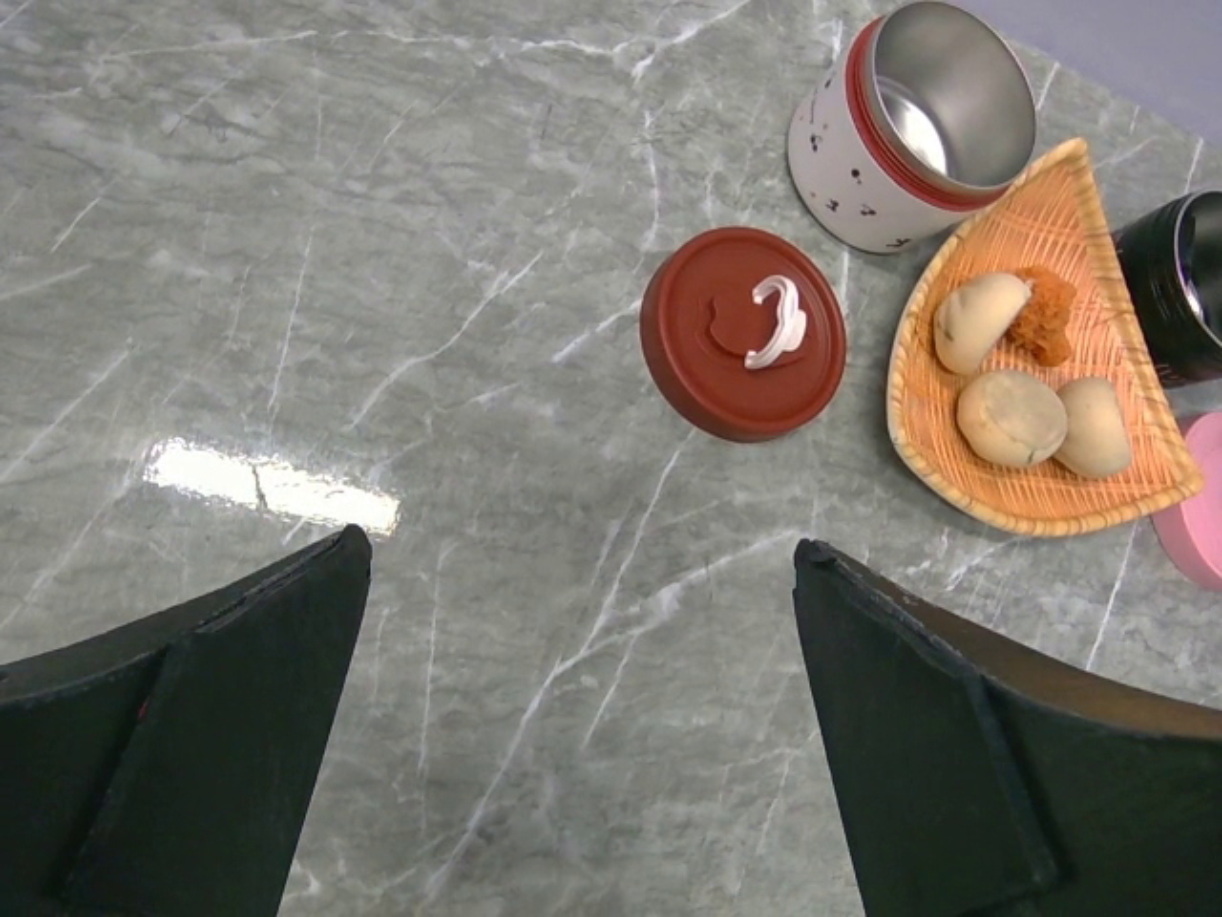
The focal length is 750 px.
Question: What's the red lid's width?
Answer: Close to 4.4 inches.

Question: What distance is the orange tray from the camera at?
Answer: Approximately 17.6 inches.

